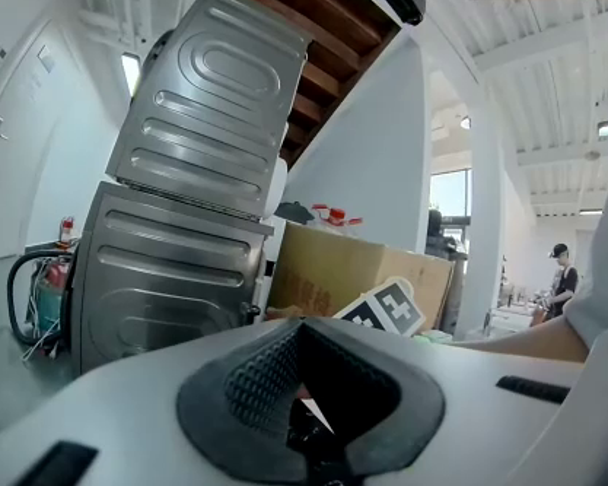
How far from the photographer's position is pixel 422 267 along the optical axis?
713mm

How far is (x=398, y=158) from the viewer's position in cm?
124.3

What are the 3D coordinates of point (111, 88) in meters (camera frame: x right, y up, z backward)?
(-2.617, 1.998, -1.923)

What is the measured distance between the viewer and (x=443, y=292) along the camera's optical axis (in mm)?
875

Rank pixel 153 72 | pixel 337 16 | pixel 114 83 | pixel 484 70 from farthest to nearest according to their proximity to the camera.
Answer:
pixel 114 83, pixel 484 70, pixel 337 16, pixel 153 72

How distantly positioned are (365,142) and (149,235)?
1.519 m

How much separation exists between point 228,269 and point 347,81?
181.2 centimetres

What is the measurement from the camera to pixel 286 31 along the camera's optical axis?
0.639m

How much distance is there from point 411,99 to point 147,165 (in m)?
1.526

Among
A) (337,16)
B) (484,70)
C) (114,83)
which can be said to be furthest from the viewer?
(114,83)

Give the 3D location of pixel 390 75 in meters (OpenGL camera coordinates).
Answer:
(0.688, 1.291, -1.361)

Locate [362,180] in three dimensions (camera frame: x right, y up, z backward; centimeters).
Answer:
(41.6, 43.9, -148.6)

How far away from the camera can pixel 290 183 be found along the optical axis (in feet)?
7.936

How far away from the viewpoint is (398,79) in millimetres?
1289

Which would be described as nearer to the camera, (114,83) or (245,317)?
(245,317)

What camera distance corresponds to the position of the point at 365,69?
1.405 metres

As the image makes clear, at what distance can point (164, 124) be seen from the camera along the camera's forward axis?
496 mm

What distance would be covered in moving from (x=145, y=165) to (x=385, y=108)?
5.120 ft

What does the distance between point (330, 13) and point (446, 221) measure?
4185mm

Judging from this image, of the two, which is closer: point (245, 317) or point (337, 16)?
point (245, 317)

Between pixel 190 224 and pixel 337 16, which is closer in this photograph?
pixel 190 224

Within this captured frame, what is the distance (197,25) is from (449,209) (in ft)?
15.880

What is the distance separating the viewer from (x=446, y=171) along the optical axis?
153.01 inches
